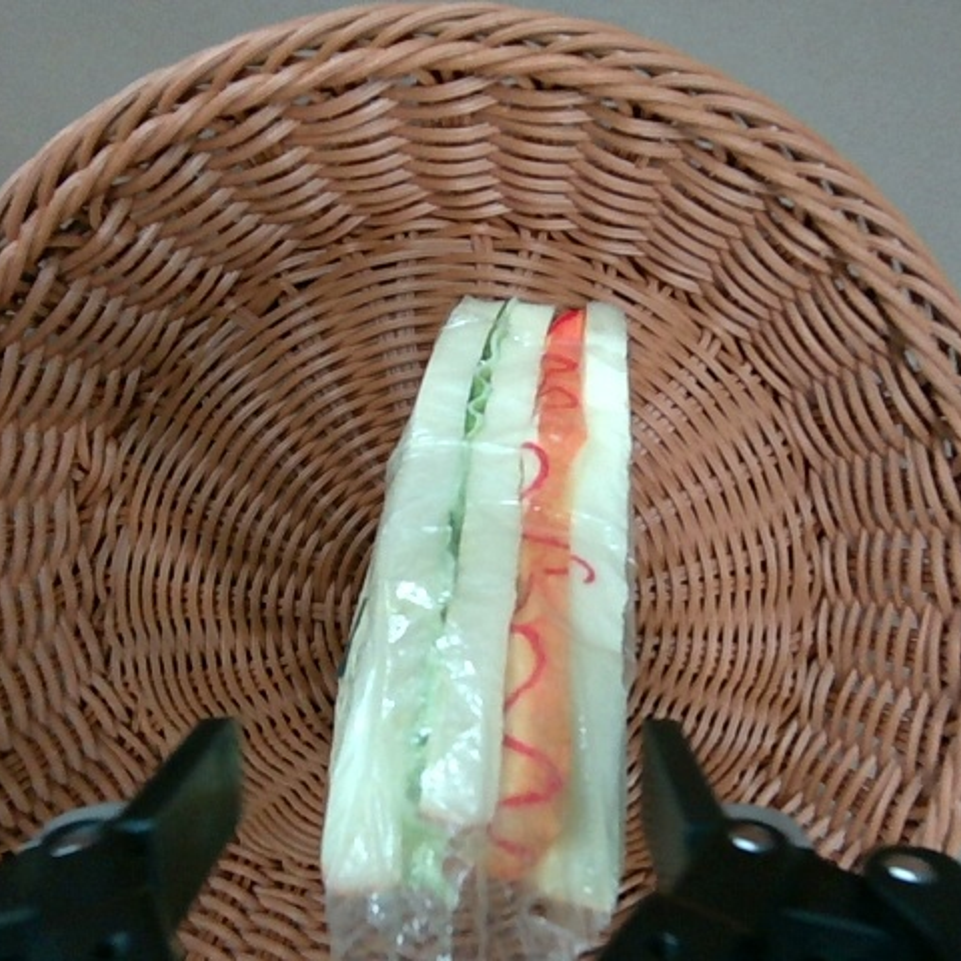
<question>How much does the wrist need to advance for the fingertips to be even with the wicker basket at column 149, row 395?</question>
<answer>2.9 inches.</answer>
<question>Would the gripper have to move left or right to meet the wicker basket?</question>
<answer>Left.</answer>
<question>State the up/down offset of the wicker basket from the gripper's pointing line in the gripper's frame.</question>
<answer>Up: 2.7 inches.</answer>
